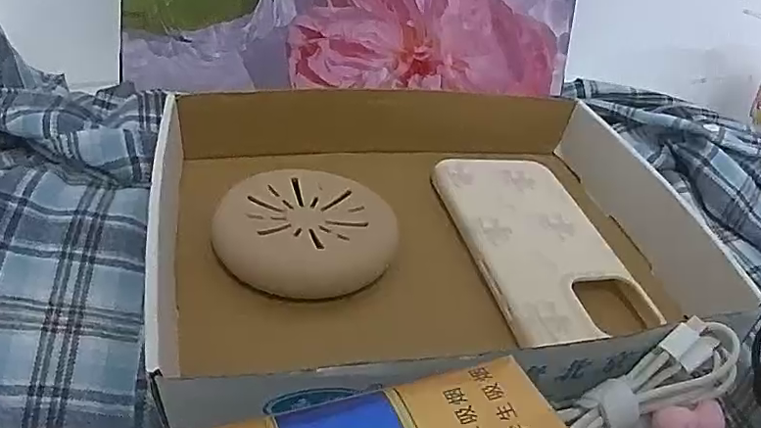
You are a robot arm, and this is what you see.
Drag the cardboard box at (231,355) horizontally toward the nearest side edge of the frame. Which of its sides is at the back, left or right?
Right.
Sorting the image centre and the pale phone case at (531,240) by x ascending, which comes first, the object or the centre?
The centre.
